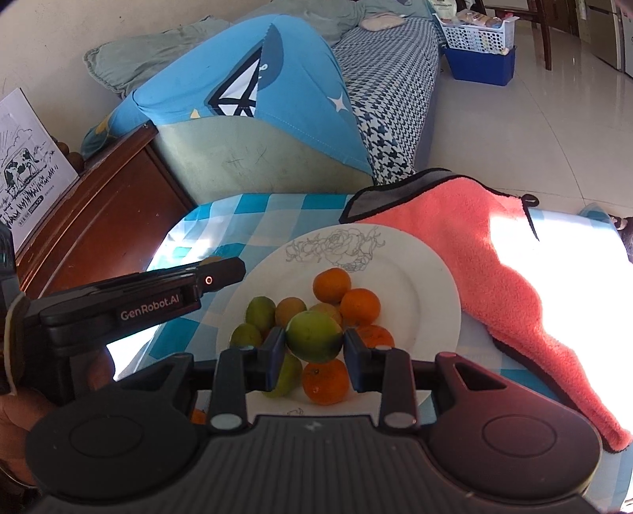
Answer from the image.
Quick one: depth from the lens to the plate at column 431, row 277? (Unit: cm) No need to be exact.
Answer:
22 centimeters
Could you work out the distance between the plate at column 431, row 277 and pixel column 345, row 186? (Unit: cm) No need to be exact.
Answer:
18 centimeters
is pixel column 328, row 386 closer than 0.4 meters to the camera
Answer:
yes
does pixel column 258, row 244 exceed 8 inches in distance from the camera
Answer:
yes
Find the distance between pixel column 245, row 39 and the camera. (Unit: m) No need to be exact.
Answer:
0.24 meters
